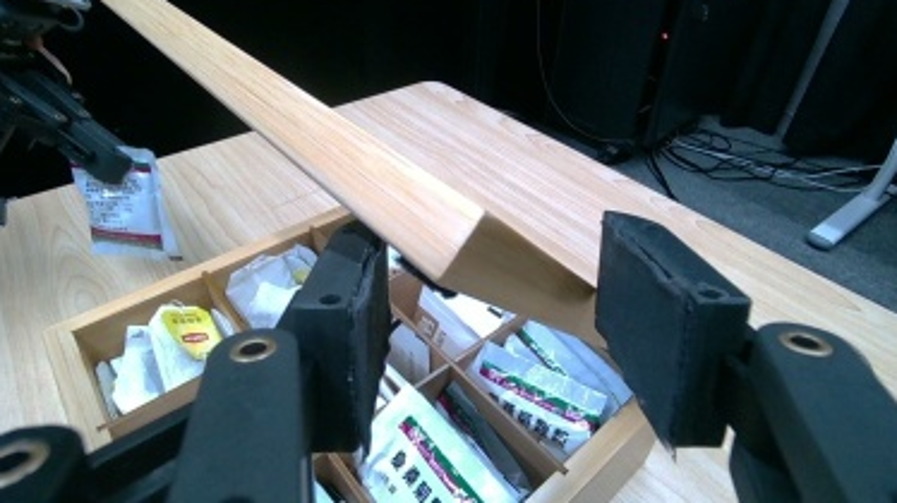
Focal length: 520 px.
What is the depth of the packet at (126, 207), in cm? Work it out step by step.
Physical size ≈ 5.3 cm
Edge pixels: (90, 217), (162, 199)
Size in pixels = √((162 - 90)² + (217 - 199)²) = 74 px
Distance from the camera = focal length · physical size / size in pixels = 520 · 5.3 / 74 = 37.2 cm
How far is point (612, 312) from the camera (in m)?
0.096
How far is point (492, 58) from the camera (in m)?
1.719
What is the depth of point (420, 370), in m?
0.269
